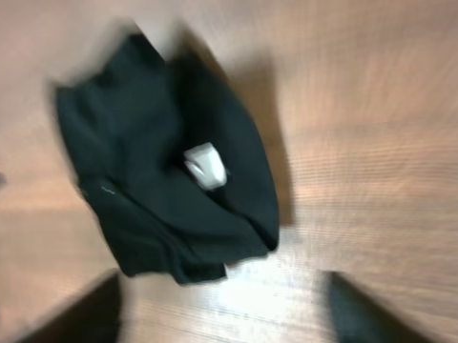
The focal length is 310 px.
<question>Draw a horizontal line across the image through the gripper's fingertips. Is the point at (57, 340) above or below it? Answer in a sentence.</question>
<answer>In the image, the point at (57, 340) is below the gripper's fingertips.</answer>
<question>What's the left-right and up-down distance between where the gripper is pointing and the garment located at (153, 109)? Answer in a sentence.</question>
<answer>The sideways and vertical offset from the gripper's axis to the garment located at (153, 109) is 6.4 cm left and 1.4 cm up.</answer>
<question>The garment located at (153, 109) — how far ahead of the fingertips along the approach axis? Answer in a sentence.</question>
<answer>In the gripper's forward direction, the gap from the tips to the garment located at (153, 109) measures 17.3 cm.</answer>
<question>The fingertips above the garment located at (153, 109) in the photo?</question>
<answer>No.</answer>
